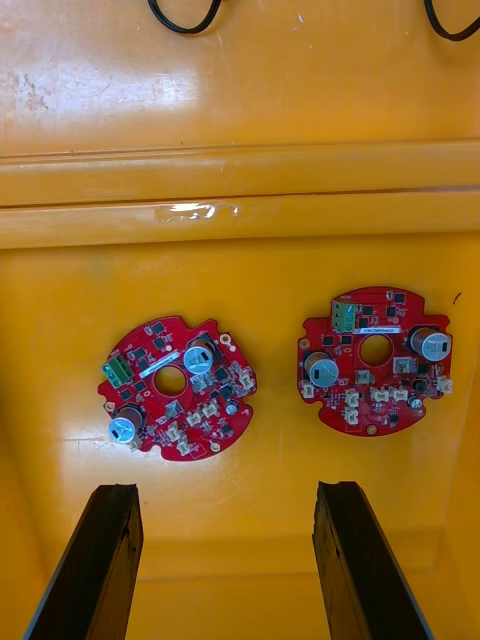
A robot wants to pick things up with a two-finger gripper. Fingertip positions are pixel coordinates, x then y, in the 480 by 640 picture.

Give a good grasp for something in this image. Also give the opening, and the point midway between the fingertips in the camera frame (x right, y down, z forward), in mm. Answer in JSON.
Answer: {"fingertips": [[301, 334], [380, 437]], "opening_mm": 90, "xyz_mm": [68, 47, 237]}

